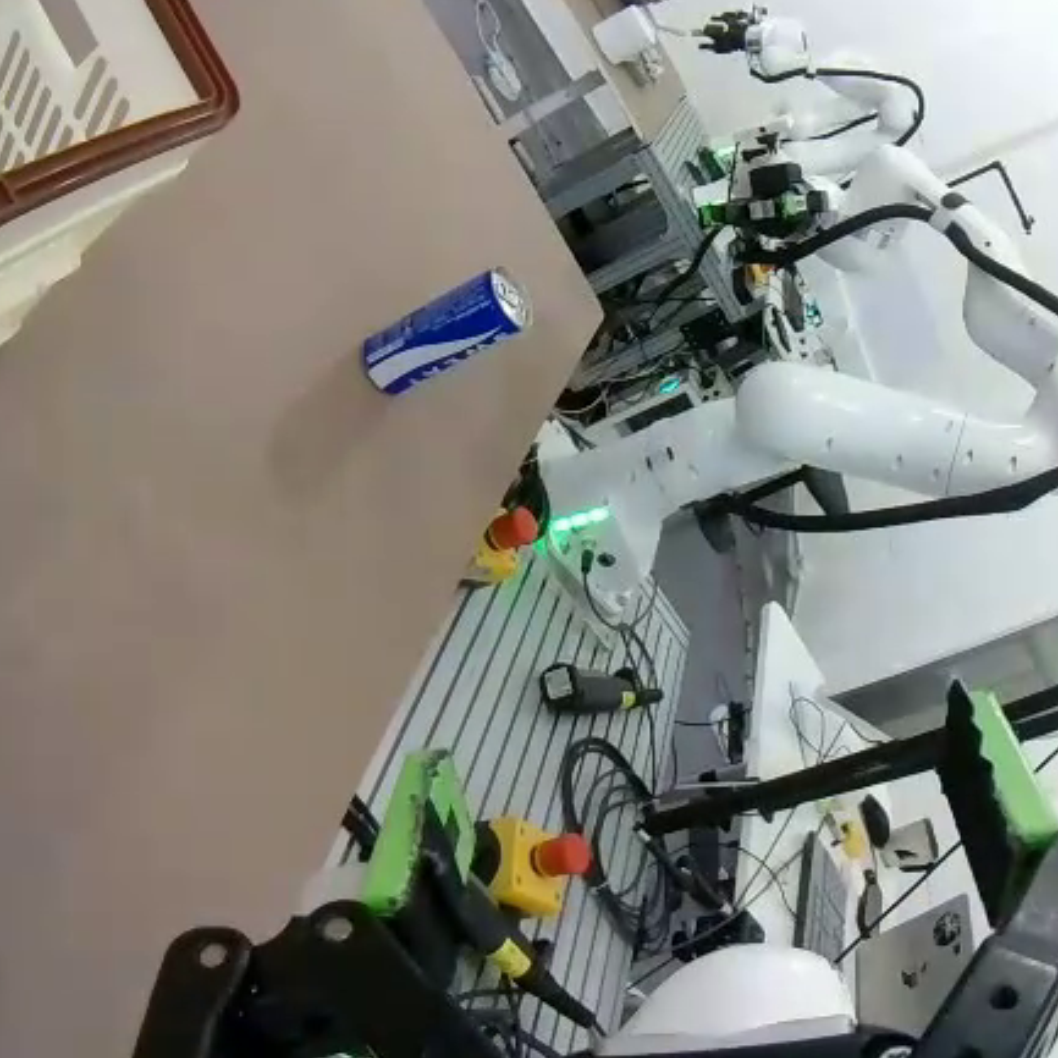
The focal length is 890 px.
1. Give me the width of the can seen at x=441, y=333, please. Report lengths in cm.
I'd estimate 5.1 cm.
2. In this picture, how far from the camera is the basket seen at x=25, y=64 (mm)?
About 288 mm from the camera.
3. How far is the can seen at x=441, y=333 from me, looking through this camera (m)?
I'd say 0.642 m.
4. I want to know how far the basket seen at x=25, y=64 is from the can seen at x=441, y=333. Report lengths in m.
approx 0.380 m
